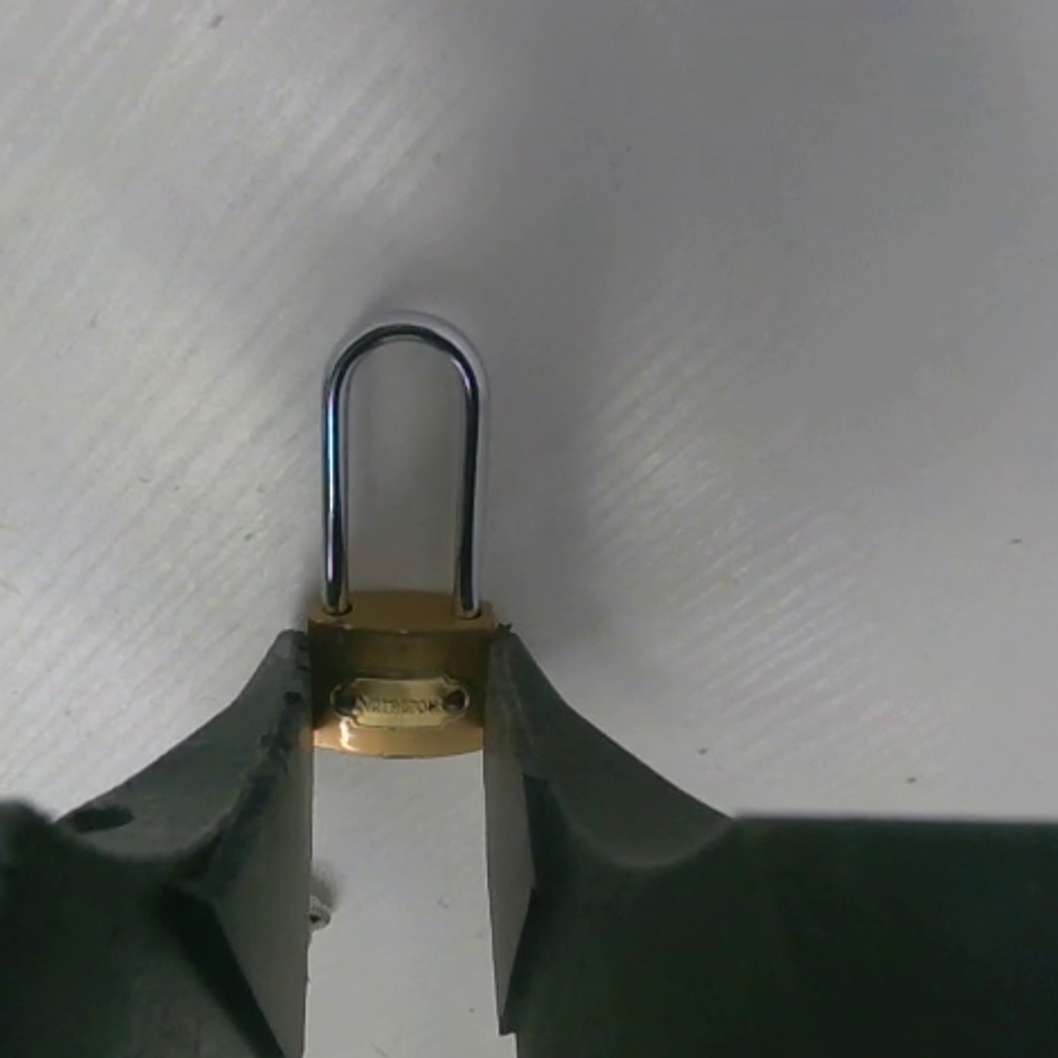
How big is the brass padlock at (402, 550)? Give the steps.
Actual size ≈ 7.2 cm
Endpoints: (402, 317), (402, 755)
Size in pixels = 755 − 317 = 438 px
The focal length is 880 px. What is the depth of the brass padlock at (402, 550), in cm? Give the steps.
Depth = focal length × actual size / size in pixels = 880 × 7.2 / 438 = 14.5 cm
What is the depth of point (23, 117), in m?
0.116
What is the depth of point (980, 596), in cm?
14.0
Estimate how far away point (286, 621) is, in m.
0.151
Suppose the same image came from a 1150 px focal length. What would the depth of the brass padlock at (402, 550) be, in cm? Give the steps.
Depth = focal length × actual size / size in pixels = 1150 × 7.2 / 438 = 18.9 cm
